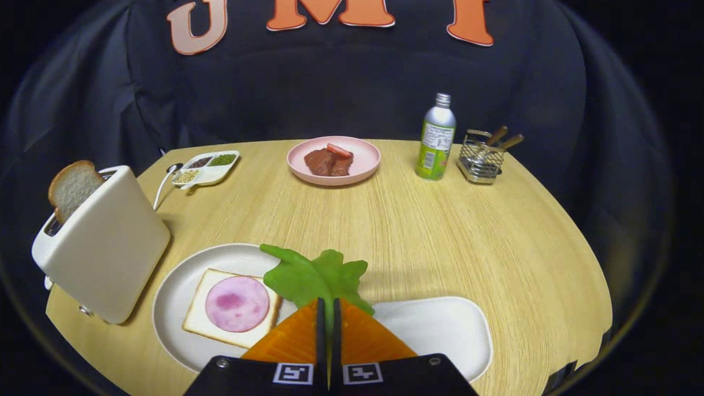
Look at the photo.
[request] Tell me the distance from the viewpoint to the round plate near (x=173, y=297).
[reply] roughly 0.21 meters
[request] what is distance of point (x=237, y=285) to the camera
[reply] roughly 0.23 meters
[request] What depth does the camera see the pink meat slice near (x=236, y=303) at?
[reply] roughly 0.21 meters
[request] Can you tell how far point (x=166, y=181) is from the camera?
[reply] roughly 0.48 meters
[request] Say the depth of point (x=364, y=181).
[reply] roughly 0.48 meters
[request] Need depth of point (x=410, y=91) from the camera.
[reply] roughly 0.64 meters
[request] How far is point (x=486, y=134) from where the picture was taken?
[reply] roughly 0.48 meters
